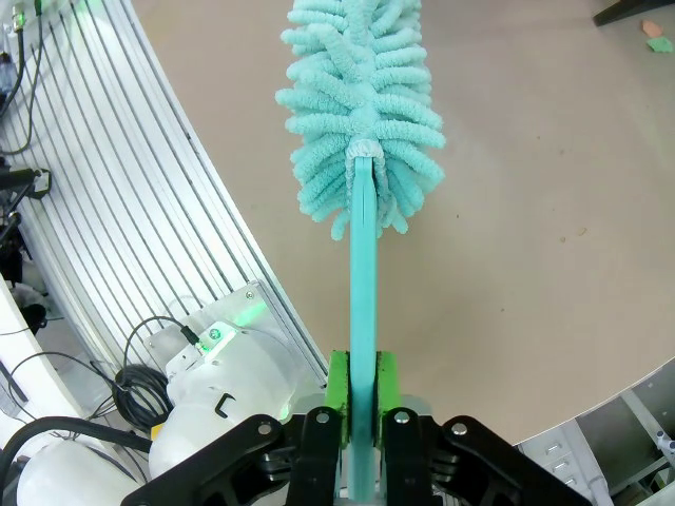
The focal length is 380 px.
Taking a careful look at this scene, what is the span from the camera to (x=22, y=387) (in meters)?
0.55

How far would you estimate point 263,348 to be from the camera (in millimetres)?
520

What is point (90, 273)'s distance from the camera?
55.9 cm

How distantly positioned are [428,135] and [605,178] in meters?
0.28

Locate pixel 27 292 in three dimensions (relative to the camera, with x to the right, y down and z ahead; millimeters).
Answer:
(-598, 61, 564)

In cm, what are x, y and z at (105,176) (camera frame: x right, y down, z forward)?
(-35.5, -13.0, 50.3)

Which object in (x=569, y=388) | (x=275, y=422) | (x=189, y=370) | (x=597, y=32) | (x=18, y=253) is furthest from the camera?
(x=18, y=253)

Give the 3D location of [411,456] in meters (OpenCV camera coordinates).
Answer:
(0.020, 0.051, 0.088)

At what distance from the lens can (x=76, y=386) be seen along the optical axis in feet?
1.96

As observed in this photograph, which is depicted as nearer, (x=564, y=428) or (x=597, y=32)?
(x=597, y=32)

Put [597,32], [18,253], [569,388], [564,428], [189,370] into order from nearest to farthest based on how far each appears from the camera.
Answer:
[597,32], [569,388], [189,370], [18,253], [564,428]

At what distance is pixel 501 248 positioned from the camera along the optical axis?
33.3 cm

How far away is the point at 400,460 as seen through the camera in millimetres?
87

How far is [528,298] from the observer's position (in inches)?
13.54

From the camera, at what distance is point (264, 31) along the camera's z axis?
29.9 cm

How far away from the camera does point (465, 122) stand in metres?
0.30

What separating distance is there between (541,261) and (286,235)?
0.25m

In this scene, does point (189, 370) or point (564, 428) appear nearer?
point (189, 370)

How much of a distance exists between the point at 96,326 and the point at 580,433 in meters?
1.56

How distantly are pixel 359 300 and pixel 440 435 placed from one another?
0.175 ft

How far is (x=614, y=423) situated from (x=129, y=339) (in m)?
1.80

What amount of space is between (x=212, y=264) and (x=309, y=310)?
215mm
